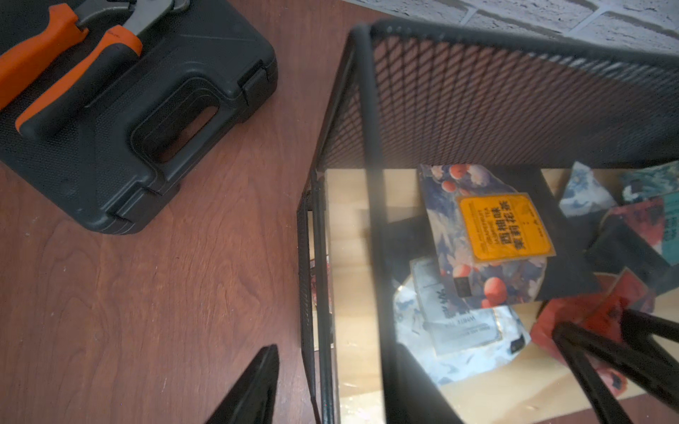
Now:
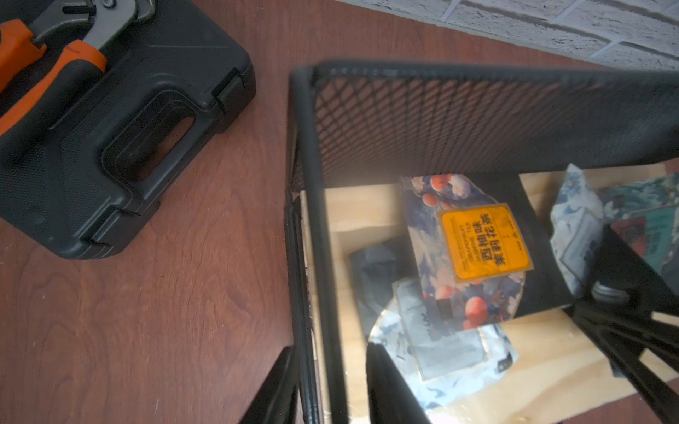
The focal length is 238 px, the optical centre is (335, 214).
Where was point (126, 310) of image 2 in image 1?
[141, 288]
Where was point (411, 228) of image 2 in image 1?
[429, 210]
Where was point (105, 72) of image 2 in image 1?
[139, 58]
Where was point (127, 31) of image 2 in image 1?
[162, 20]
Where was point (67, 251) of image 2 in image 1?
[93, 223]
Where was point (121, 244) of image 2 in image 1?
[141, 222]
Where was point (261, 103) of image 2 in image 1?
[280, 97]
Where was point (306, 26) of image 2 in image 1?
[327, 27]
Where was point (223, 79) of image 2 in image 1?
[249, 70]
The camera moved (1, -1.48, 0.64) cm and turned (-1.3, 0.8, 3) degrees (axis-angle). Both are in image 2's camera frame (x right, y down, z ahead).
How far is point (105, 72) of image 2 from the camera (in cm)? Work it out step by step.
Match in image 1: (139, 58)
Lens distortion: small, but non-square pixels can throw off triangulation
Depth ≈ 20.0 cm
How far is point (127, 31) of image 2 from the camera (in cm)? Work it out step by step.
Match in image 1: (162, 20)
Lens distortion: small, but non-square pixels can throw off triangulation
Depth ≈ 20.6 cm
